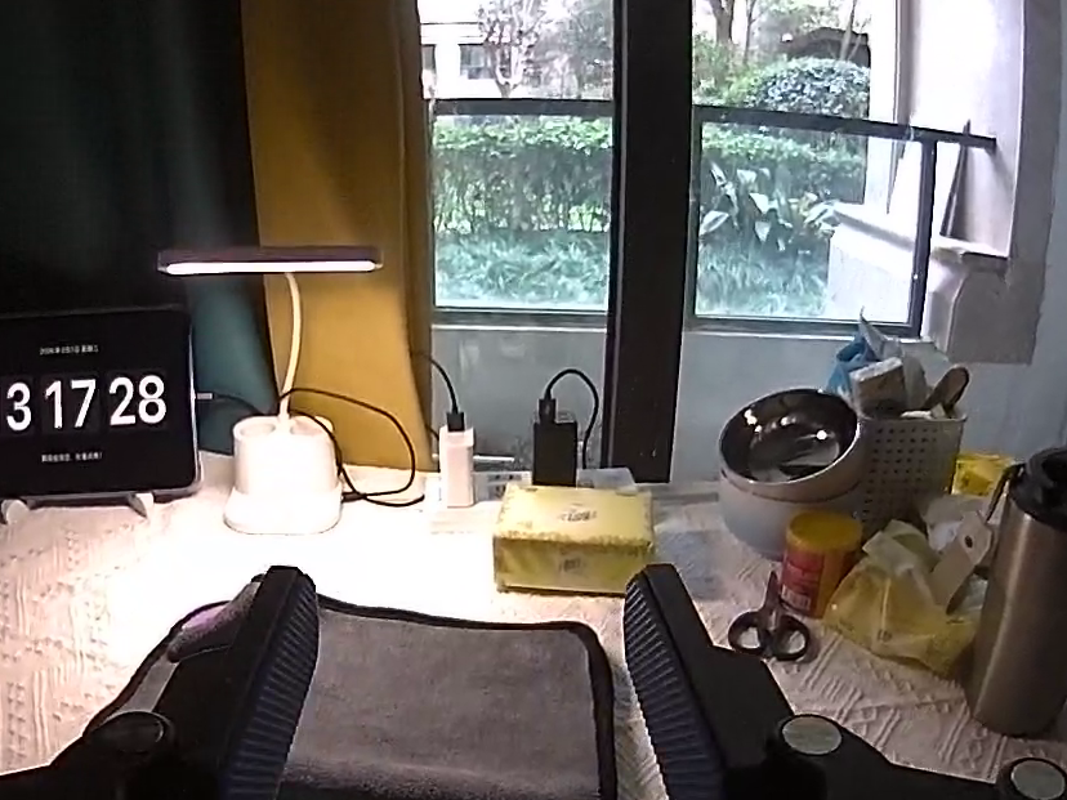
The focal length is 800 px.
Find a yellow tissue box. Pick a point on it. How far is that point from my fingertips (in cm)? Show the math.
Where the fingertips would meet: at (477, 592), depth ≈ 12.9 cm
Yellow tissue box: at (562, 540), depth ≈ 56.8 cm
Ahead = object depth − fingertip depth = 56.8 − 12.9 = 43.9 cm
Right of the fingertips ≈ 6.6 cm
Down from the fingertips ≈ 8.5 cm
Straight-line distance = √(ahead² + right² + down²) = √(43.9² + 6.6² + 8.5²) = 45.2 cm
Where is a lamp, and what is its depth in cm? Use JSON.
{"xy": [284, 457], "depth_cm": 69.3}
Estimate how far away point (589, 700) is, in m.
0.446
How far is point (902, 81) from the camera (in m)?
2.325
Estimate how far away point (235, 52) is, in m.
0.615
